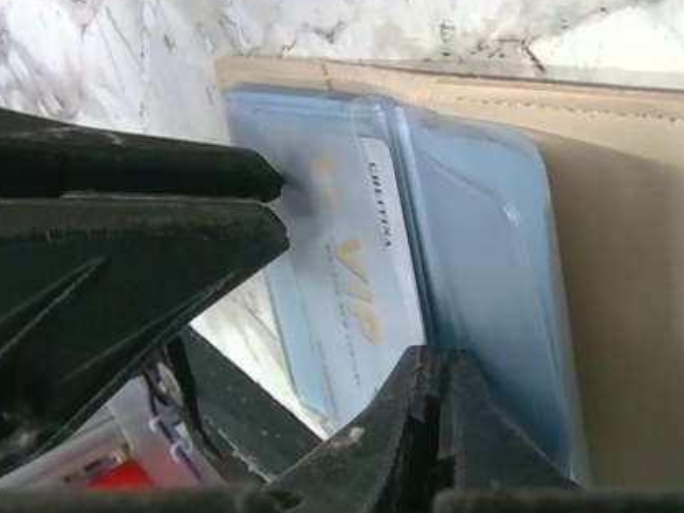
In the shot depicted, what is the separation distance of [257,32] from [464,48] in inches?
3.02

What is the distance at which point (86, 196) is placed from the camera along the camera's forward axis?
0.16m

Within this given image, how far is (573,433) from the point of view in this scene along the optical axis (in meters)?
0.12

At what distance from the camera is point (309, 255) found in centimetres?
18.5

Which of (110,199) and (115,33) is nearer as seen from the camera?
(110,199)

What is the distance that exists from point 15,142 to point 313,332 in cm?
8.4

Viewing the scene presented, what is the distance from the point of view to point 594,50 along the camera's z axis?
0.10 m

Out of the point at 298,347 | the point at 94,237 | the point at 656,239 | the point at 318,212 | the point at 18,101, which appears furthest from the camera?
the point at 18,101

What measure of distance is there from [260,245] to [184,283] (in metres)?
0.02

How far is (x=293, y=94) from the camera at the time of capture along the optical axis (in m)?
0.17

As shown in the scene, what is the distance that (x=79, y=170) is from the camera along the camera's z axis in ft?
0.55

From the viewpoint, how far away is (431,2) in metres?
0.12

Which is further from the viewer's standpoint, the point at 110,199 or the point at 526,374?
the point at 110,199

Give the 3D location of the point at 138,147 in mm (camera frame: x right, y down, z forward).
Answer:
(-44, -24, 168)

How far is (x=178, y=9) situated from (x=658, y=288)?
0.17 meters

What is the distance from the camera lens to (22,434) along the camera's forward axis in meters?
0.17

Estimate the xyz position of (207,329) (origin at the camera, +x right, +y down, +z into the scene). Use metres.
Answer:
(-0.060, 0.034, 0.347)

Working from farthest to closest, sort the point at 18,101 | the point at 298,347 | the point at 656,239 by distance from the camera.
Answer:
the point at 18,101
the point at 298,347
the point at 656,239

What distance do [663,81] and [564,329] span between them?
44 mm

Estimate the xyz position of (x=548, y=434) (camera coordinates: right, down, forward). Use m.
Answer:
(0.037, 0.032, 0.125)

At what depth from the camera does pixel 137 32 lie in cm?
25.6

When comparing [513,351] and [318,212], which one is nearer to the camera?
[513,351]

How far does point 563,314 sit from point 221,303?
0.703 ft
